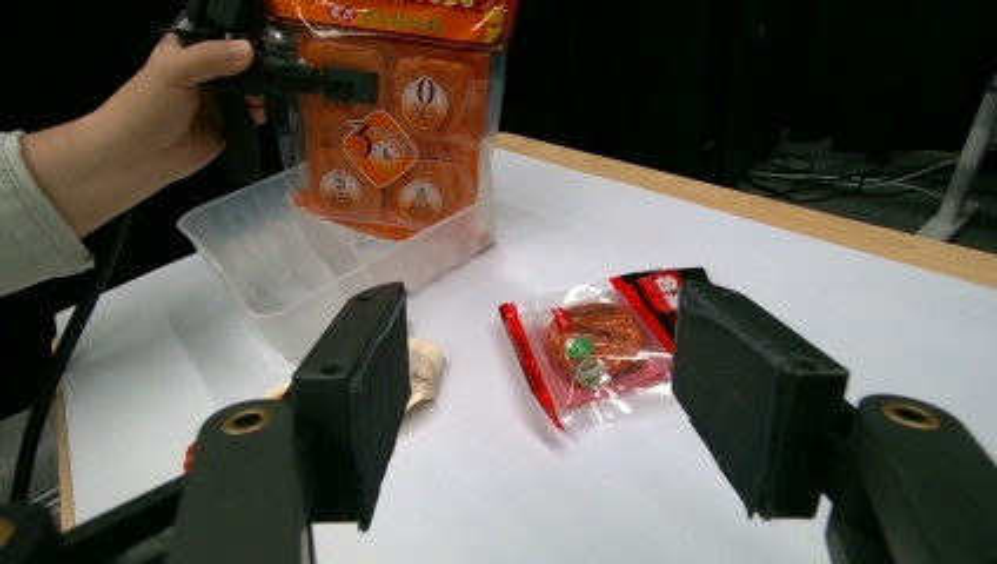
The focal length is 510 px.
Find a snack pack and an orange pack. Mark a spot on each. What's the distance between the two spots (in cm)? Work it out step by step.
Snack pack: at (591, 332), depth ≈ 31.9 cm
Orange pack: at (396, 146), depth ≈ 39.9 cm
Offset across the image ≈ 19.5 cm
Depth offset = 39.9 - 31.9 = 8.0 cm
Total distance = √(offset across the image² + depth offset²) = √(19.5² + 8.0²) = 21.1 cm
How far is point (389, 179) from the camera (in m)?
0.412
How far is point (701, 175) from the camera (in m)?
1.696
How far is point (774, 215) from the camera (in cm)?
45.9
